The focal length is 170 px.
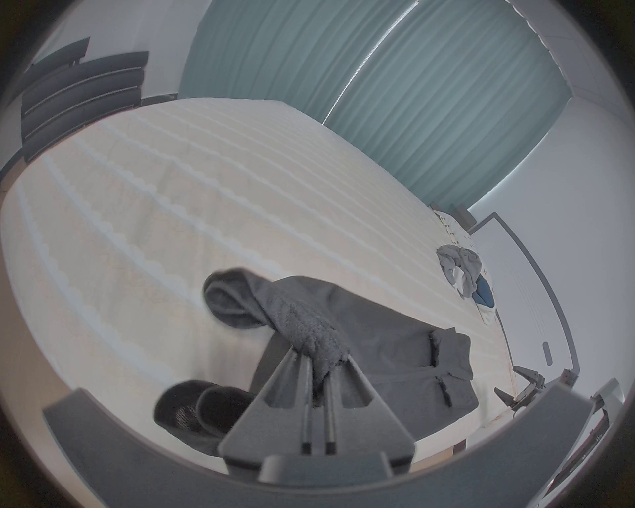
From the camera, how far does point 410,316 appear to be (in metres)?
0.299

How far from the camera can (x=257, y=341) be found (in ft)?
0.474

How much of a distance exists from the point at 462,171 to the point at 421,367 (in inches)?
73.19

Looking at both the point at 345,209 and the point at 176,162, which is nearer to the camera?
the point at 176,162

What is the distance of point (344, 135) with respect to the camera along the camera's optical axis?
1279mm

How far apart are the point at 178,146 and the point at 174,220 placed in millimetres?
188

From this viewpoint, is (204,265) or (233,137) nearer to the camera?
(204,265)

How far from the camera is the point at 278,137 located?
18.39 inches

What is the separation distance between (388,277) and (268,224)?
0.825 ft

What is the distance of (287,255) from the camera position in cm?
22.9

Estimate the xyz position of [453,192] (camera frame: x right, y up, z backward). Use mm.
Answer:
(1413, 629, -1408)

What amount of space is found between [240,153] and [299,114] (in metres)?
0.943

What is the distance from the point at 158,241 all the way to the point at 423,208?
138.5 cm

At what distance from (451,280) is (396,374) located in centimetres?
53.2

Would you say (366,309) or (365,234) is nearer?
(366,309)

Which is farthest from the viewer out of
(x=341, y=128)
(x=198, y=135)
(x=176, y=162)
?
(x=341, y=128)

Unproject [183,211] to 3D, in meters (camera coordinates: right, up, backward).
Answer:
(-0.164, 0.053, -0.175)

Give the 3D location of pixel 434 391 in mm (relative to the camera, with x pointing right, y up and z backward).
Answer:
(195, -226, -198)

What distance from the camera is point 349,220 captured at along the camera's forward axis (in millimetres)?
377

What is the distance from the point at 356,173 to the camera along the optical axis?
0.644 metres

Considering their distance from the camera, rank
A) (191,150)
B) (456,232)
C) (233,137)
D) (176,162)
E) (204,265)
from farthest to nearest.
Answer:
1. (456,232)
2. (233,137)
3. (191,150)
4. (176,162)
5. (204,265)

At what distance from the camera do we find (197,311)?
132 mm

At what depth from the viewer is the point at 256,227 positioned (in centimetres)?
22.7
